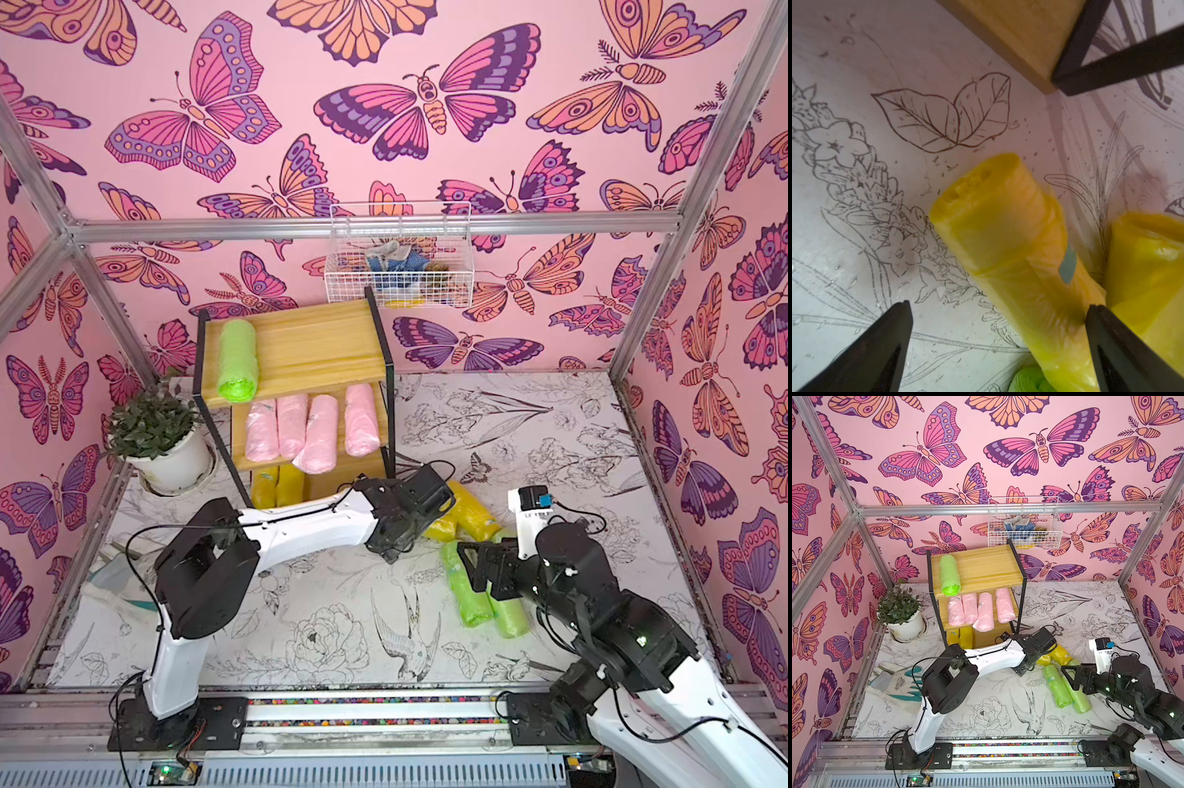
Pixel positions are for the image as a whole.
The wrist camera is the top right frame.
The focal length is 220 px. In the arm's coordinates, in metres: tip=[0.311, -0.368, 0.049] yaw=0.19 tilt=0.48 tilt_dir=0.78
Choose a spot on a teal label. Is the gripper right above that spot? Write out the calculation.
Teal label: pixel (1068, 268)
Going straight down, the gripper lands at: (1001, 316)
Error right in the picture ≈ 0.025 m
Error up in the picture ≈ 0.021 m
Picture right, in the arm's axes = (cos(yaw), sin(yaw)) = (cos(0.19), sin(0.19)) = (0.982, 0.189)
Picture up, in the arm's axes = (-sin(yaw), cos(yaw)) = (-0.189, 0.982)
Move = error right × picture right + error up × picture up = 0.025 × (0.982, 0.189) + 0.021 × (-0.189, 0.982) = (0.021, 0.025) m
Goal = tip + move = (0.311, -0.368) + (0.021, 0.025) = (0.332, -0.343) m
Distance to move = √(0.021² + 0.025²) = 0.033 m
Lined up (within 0.02 m)? 0.033 ≥ 0.02, so no
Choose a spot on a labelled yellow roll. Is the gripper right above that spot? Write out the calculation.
Labelled yellow roll: pixel (1013, 244)
Going straight down, the gripper lands at: (1001, 316)
Error right in the picture ≈ 0.002 m
Error up in the picture ≈ 0.034 m
Picture right, in the arm's axes = (cos(yaw), sin(yaw)) = (cos(0.19), sin(0.19)) = (0.982, 0.189)
Picture up, in the arm's axes = (-sin(yaw), cos(yaw)) = (-0.189, 0.982)
Move = error right × picture right + error up × picture up = 0.002 × (0.982, 0.189) + 0.034 × (-0.189, 0.982) = (-0.004, 0.034) m
Goal = tip + move = (0.311, -0.368) + (-0.004, 0.034) = (0.307, -0.334) m
Distance to move = √((-0.004)² + 0.034²) = 0.034 m
Lined up (within 0.02 m)? 0.034 ≥ 0.02, so no
